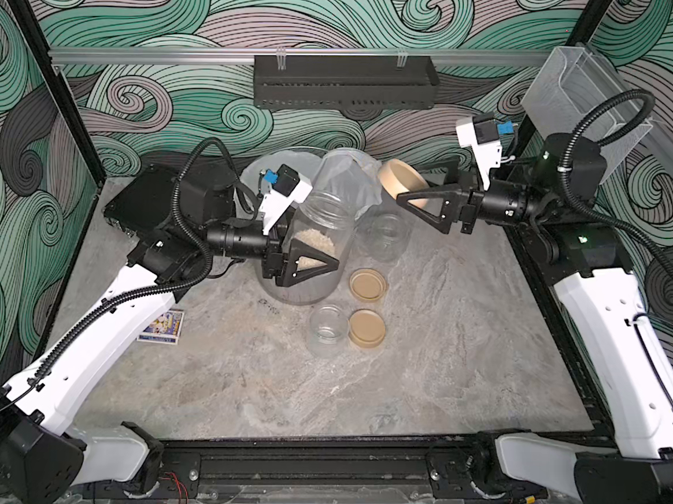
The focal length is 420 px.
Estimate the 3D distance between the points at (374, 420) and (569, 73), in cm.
86.0
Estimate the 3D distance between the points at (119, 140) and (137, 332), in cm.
83.2
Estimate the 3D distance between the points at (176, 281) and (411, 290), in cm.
67.2
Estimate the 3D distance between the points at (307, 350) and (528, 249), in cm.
52.8
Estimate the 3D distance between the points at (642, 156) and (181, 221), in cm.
86.1
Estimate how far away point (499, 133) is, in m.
0.517
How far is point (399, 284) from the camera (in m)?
1.008
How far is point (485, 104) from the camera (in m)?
1.094
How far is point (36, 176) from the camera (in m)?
0.969
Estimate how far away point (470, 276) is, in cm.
102.8
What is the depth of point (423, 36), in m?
0.955
